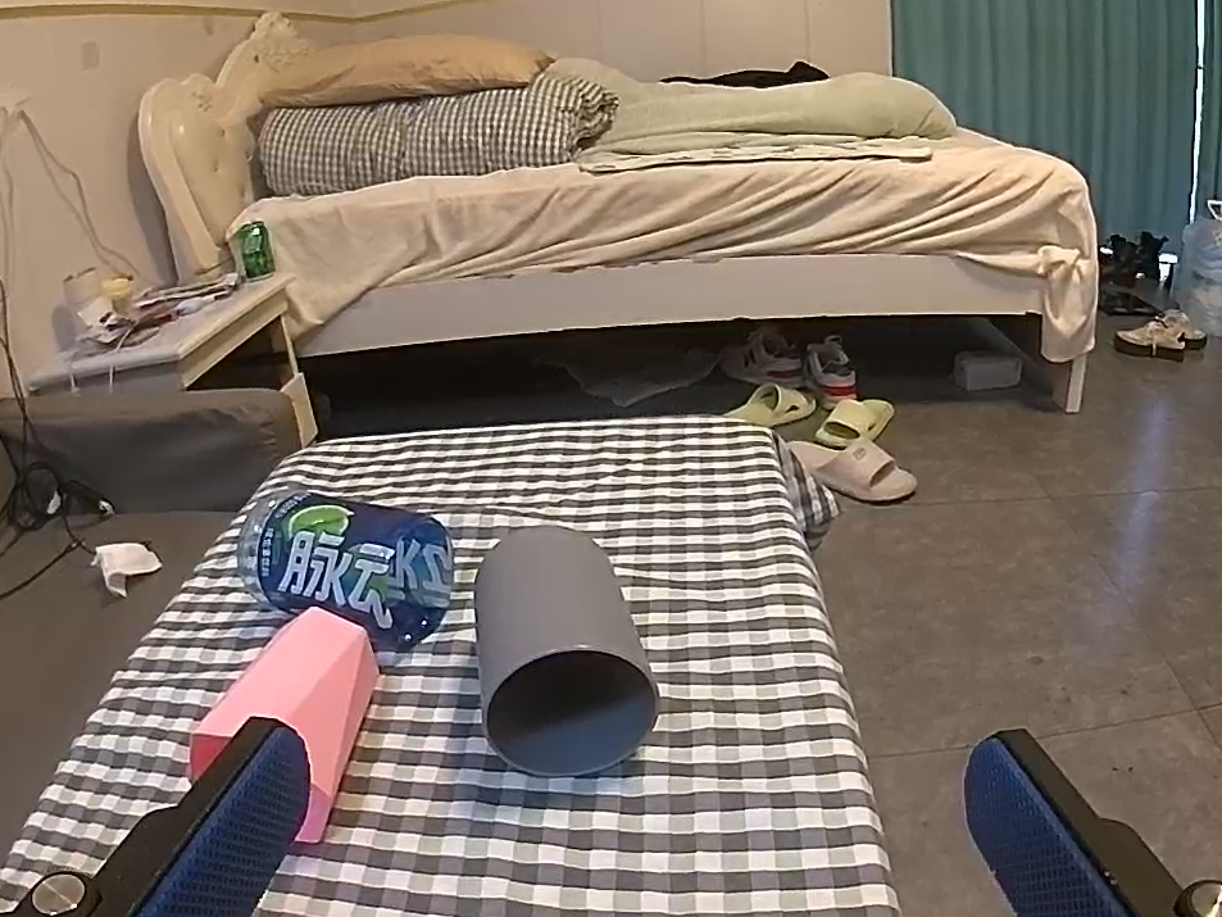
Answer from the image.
Going left to right through the image, is the grey cup the first of the grey cup and the blue-labelled bottle at (381, 567) you would count?
Answer: No.
Which way should a virtual pan shift the view, right or left, so that the blue-labelled bottle at (381, 567) drifts toward the centre?
Answer: Left.
